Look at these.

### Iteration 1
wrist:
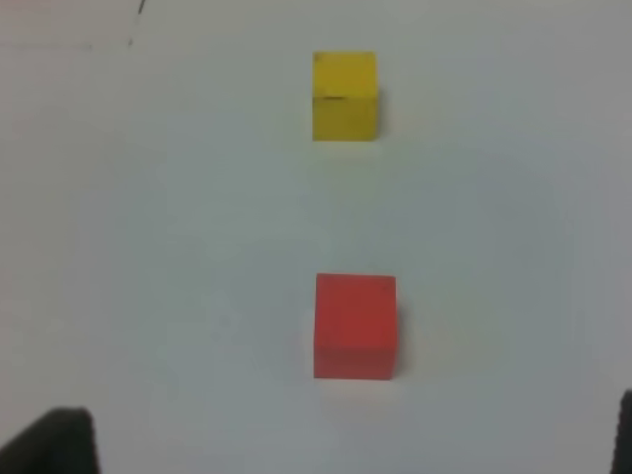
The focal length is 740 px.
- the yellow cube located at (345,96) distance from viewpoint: 0.45 m
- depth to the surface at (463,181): 0.46 m
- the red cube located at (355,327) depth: 0.36 m
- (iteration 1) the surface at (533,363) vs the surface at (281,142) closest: the surface at (533,363)

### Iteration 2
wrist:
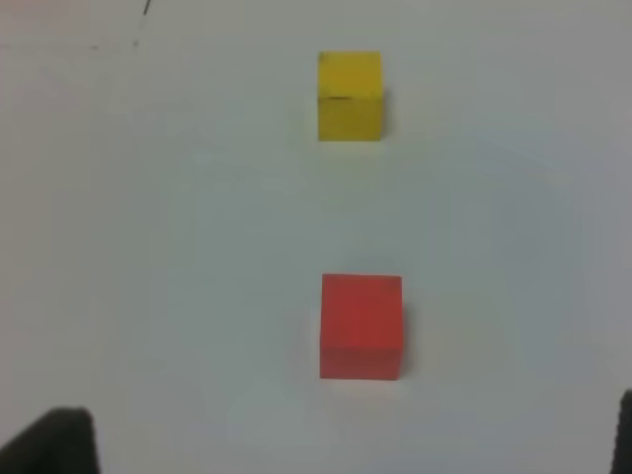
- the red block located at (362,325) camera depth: 0.36 m

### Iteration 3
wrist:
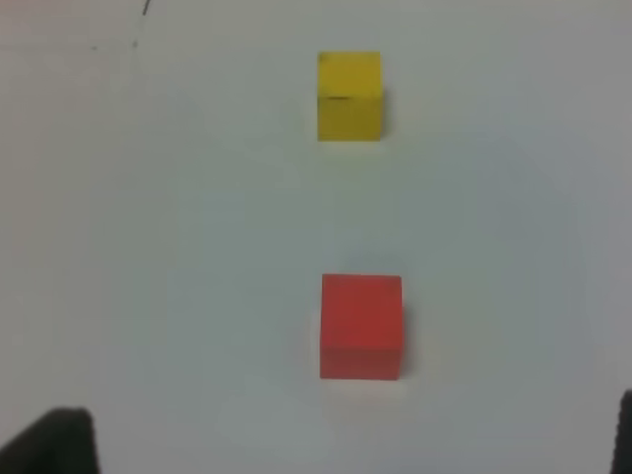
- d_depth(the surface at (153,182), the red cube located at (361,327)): 0.10 m

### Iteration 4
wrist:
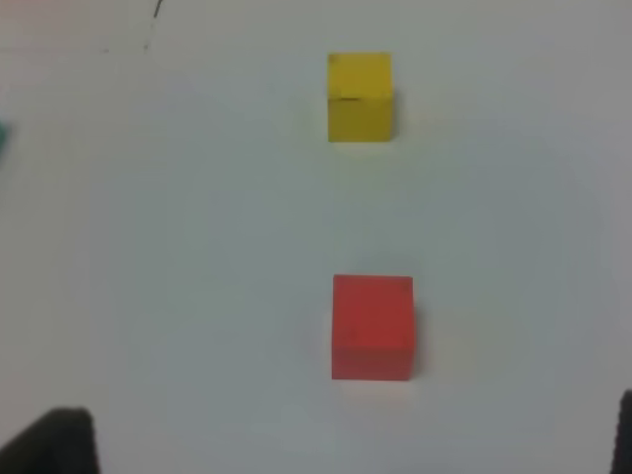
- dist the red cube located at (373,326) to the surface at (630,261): 0.17 m
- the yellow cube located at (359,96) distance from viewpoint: 0.45 m
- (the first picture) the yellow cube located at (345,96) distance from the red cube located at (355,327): 0.16 m
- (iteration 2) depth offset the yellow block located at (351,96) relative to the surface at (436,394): 0.08 m

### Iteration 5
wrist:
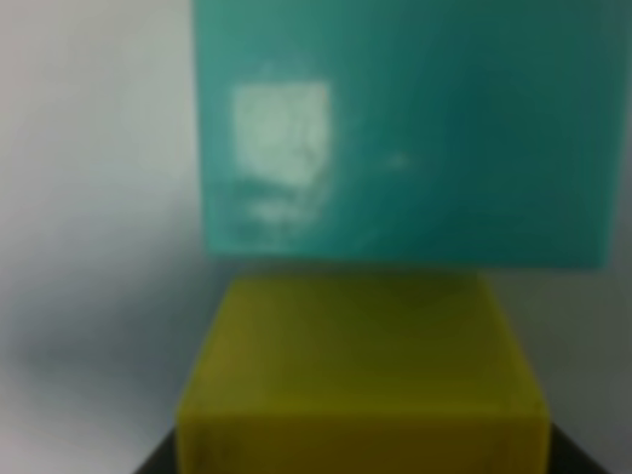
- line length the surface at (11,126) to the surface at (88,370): 0.04 m

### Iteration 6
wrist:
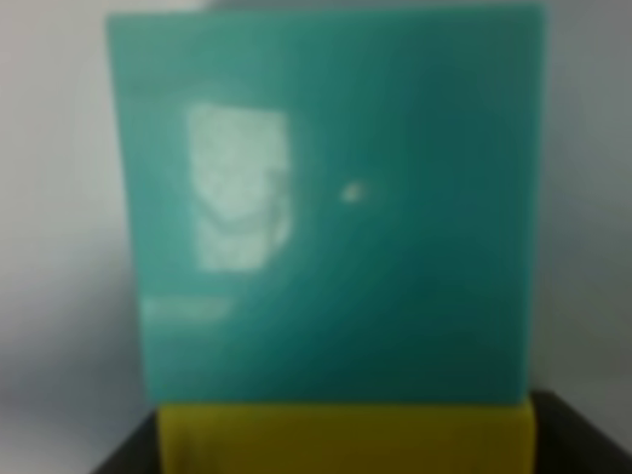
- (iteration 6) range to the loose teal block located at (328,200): 0.08 m
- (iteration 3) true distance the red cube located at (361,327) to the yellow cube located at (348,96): 0.16 m
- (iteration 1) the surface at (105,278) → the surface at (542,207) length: 0.26 m
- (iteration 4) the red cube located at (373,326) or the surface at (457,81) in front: the red cube located at (373,326)
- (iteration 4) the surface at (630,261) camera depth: 0.42 m
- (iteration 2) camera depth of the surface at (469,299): 0.41 m
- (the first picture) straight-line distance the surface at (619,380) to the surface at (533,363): 0.04 m
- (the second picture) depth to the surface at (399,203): 0.45 m
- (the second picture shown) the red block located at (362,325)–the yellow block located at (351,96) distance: 0.16 m
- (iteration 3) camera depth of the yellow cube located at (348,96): 0.45 m
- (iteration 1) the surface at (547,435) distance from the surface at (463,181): 0.17 m
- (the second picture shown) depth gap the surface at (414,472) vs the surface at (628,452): 0.24 m
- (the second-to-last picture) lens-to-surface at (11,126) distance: 0.12 m
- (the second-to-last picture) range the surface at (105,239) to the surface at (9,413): 0.04 m
